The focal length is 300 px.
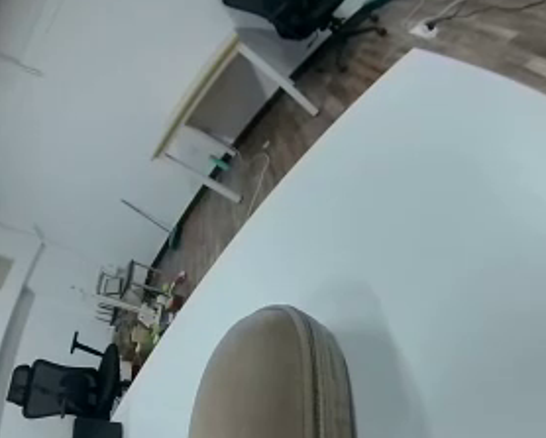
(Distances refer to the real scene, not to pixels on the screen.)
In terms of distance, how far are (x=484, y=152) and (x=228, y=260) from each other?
0.235m

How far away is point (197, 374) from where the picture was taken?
0.841ft

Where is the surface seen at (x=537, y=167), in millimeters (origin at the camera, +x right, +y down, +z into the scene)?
(120, -34, 113)

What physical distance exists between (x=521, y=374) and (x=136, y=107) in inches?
128.08

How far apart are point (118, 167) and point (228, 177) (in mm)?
1151

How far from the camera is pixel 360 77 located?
1.989m

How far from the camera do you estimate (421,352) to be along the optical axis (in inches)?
4.41

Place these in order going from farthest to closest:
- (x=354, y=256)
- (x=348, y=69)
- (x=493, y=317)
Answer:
1. (x=348, y=69)
2. (x=354, y=256)
3. (x=493, y=317)

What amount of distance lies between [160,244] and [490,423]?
3874 millimetres

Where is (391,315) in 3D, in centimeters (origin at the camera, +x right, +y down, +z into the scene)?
(5.9, 4.6, 13.4)

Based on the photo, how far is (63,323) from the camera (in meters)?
2.729

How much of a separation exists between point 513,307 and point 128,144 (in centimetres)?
334.8

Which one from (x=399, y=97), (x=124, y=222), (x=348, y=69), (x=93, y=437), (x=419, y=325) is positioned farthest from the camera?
(x=124, y=222)

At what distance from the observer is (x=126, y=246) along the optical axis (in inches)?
140.28

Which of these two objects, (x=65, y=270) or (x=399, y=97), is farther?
(x=65, y=270)

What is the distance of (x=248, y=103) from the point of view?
2995 mm

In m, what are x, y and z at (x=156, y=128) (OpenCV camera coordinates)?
(-1.111, -0.898, 2.965)

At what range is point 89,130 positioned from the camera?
2818mm

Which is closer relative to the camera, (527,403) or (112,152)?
(527,403)

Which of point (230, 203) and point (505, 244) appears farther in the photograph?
point (230, 203)

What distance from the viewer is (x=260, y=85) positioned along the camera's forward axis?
2.919 metres

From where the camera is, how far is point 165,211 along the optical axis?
3.448 m

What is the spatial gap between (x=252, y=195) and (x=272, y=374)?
2.279m
